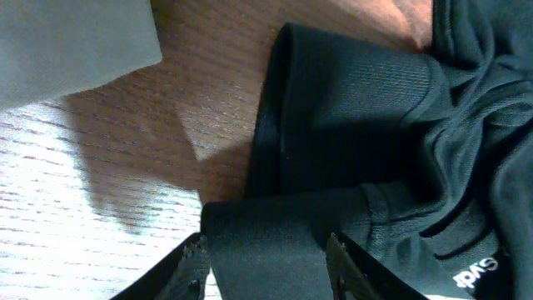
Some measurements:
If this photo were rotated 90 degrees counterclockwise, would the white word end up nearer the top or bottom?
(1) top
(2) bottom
(1) top
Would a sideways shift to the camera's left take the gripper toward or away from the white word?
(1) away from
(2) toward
(1) away from
